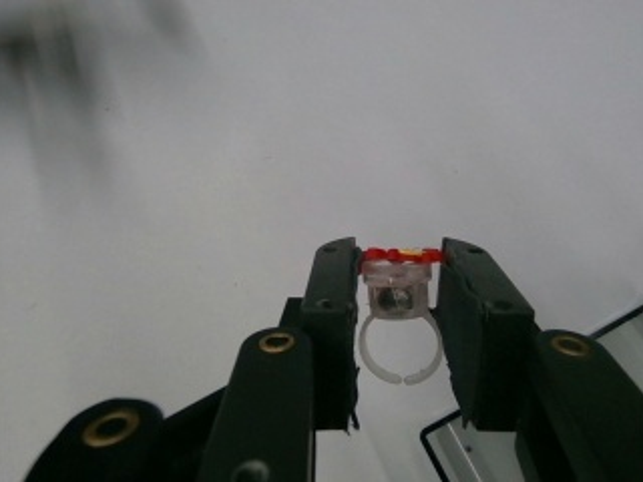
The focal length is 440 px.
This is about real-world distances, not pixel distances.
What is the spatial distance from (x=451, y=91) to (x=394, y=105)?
0.033 metres

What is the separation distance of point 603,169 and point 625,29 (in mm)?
99

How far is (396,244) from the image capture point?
0.701 ft

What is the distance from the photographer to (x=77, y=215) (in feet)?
0.847

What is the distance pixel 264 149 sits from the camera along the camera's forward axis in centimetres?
25.3

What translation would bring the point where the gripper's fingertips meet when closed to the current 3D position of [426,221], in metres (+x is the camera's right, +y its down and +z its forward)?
(0.036, -0.016, 0.104)

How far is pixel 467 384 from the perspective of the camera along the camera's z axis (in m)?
0.077

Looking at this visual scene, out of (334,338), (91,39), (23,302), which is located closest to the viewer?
(334,338)

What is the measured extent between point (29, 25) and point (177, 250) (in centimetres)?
24.3

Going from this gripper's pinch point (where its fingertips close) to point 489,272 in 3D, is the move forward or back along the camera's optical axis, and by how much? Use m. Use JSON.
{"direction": "back", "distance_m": 0.029}

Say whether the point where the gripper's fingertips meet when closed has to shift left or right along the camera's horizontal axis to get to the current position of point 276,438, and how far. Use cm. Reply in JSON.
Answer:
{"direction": "left", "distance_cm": 2.2}

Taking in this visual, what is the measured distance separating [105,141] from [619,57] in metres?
0.307

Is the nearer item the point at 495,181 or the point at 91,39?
the point at 495,181

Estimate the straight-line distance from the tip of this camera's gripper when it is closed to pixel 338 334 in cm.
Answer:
4.2

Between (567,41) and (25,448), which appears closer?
(25,448)

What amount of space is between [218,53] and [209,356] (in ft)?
0.647

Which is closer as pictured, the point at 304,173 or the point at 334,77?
the point at 304,173

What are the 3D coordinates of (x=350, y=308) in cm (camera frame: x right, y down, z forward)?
(0.5, 1.2, 7.5)

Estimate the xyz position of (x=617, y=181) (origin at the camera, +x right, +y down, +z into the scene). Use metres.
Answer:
(0.146, -0.029, 0.204)

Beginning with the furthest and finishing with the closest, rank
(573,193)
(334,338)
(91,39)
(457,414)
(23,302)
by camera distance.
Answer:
(91,39)
(23,302)
(573,193)
(457,414)
(334,338)

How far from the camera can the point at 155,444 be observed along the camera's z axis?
0.057 meters

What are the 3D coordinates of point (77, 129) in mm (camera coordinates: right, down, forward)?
(-154, -71, 287)

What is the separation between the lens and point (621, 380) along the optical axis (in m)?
0.057

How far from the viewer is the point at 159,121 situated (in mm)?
277

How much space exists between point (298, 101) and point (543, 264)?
16.4 centimetres

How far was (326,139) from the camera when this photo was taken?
9.75 inches

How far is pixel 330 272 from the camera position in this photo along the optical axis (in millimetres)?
87
